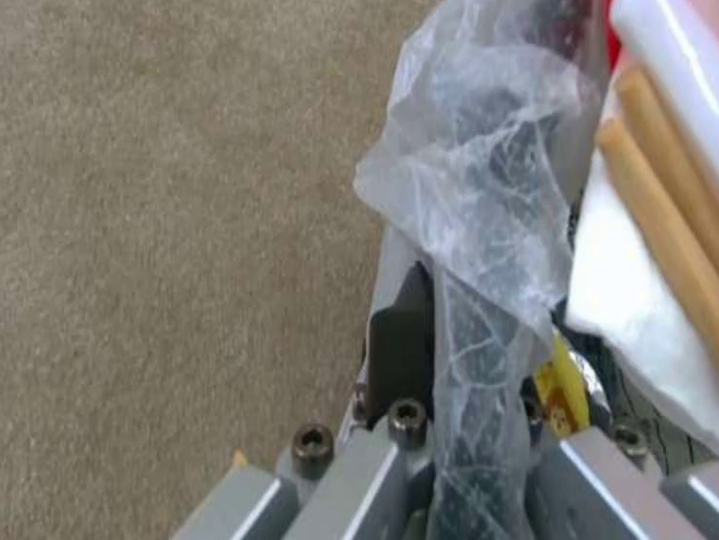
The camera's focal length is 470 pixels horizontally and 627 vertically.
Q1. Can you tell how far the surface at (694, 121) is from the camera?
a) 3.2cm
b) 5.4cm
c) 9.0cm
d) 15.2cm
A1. c

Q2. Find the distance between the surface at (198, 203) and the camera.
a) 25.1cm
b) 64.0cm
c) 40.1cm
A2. c

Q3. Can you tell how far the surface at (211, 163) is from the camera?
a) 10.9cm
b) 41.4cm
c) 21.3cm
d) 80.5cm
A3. b

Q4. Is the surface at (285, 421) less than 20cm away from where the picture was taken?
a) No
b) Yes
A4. a

